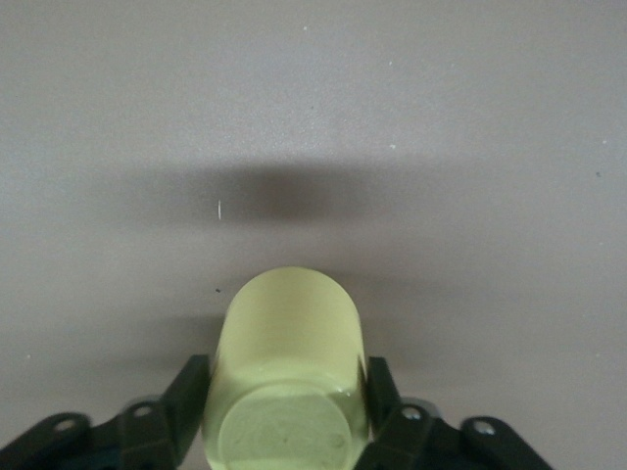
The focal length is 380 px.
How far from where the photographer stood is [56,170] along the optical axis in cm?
18.6

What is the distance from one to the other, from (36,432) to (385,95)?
0.608 feet

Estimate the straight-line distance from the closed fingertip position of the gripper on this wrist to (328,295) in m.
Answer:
0.039

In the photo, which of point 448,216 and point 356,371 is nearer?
point 356,371

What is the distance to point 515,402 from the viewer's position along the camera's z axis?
8.54 inches

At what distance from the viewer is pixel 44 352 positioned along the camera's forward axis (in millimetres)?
201

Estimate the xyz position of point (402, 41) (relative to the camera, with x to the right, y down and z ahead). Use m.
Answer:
(0.042, -0.094, 0.182)

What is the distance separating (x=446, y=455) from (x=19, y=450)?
0.111 metres

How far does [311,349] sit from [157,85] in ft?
0.471

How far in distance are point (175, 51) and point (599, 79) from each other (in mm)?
209

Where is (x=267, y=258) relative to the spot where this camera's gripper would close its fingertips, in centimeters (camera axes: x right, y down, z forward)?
(-1.4, -4.8, 3.4)

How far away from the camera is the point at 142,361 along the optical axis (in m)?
0.204

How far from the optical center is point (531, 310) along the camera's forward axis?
0.208 meters

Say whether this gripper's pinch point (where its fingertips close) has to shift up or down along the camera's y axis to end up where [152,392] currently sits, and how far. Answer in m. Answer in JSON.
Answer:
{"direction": "down", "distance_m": 0.026}

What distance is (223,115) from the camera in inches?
7.28

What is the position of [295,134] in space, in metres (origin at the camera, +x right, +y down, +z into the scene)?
(-0.010, -0.050, 0.188)

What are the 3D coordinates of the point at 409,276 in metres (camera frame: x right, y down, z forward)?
(0.050, 0.021, 0.202)

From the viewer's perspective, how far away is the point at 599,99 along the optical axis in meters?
0.190

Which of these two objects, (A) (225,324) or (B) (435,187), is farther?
(B) (435,187)

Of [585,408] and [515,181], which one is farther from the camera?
[585,408]

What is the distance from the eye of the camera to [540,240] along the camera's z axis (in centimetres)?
20.1

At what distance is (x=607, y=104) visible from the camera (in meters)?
0.191

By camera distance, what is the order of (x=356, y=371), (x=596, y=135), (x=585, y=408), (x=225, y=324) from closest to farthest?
(x=356, y=371) < (x=225, y=324) < (x=596, y=135) < (x=585, y=408)

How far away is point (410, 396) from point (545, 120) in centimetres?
16.3

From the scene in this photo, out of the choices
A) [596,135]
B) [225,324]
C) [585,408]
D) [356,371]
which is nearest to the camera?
[356,371]

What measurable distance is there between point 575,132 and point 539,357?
0.407 feet

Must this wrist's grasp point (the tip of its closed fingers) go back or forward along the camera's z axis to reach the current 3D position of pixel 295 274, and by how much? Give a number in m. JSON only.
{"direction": "forward", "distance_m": 0.024}
